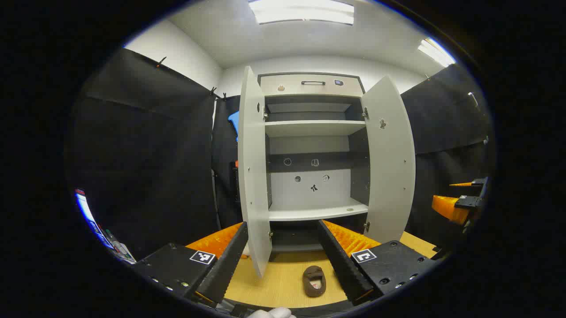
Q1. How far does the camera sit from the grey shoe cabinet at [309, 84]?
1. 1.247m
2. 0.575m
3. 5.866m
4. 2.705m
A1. 2

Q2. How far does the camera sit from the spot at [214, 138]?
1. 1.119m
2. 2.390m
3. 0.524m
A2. 1

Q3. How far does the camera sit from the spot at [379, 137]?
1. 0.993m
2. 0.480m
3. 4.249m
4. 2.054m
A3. 2

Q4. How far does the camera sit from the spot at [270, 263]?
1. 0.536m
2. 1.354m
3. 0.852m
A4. 1

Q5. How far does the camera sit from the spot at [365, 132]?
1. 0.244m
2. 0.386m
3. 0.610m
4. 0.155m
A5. 3

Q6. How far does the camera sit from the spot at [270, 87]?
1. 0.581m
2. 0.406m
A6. 1

